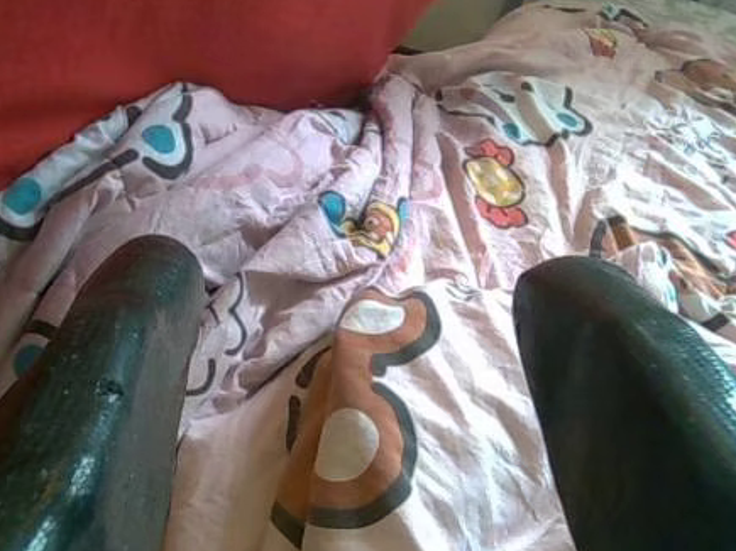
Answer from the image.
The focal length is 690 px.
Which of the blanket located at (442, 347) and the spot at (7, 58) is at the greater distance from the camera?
The blanket located at (442, 347) sits farther back.
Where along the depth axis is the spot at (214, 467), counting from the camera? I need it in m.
About 0.401m from the camera.
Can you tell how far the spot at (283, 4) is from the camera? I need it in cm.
It's about 52.7cm away.
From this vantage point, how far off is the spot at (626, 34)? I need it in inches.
Looks like 43.4in.
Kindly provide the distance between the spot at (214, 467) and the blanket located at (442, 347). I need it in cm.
That's roughly 15.4cm.
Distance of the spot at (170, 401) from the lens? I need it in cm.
Roughly 8.5cm from the viewpoint.
